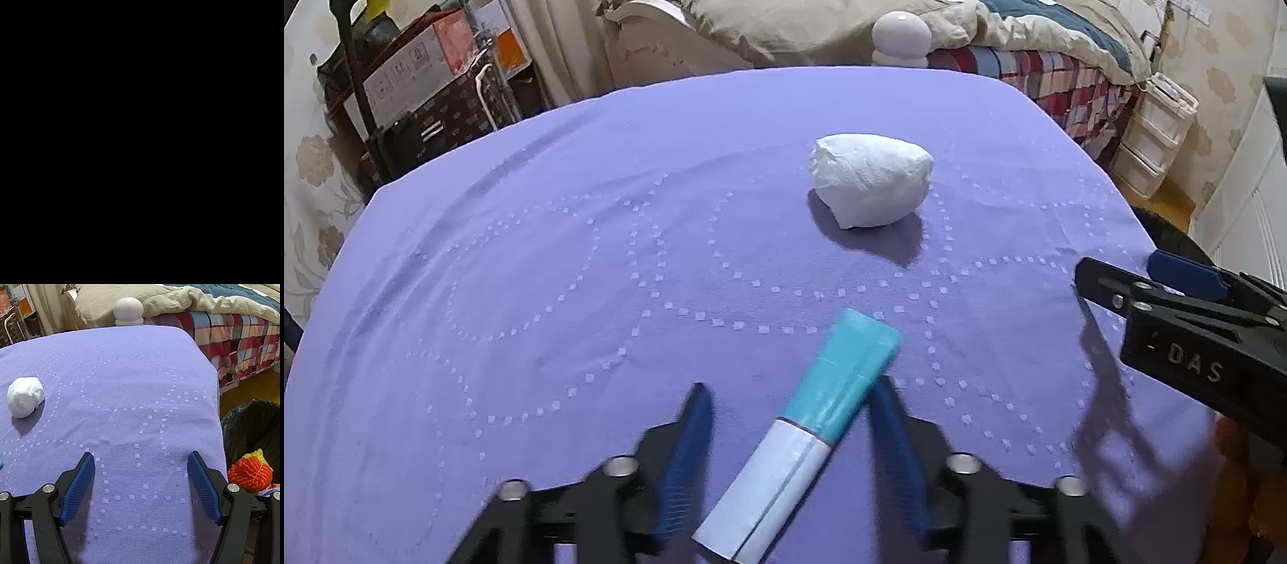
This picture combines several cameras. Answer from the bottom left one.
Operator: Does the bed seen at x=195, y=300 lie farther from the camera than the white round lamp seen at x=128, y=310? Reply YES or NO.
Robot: YES
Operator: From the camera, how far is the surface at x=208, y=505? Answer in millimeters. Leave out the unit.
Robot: 75
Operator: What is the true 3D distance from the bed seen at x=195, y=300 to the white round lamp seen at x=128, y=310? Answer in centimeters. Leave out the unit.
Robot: 20.4
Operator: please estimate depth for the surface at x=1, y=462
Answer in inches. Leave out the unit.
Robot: 4.7
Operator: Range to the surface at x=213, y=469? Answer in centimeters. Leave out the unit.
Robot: 9.3
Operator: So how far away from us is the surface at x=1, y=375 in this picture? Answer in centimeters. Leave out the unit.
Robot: 21.2
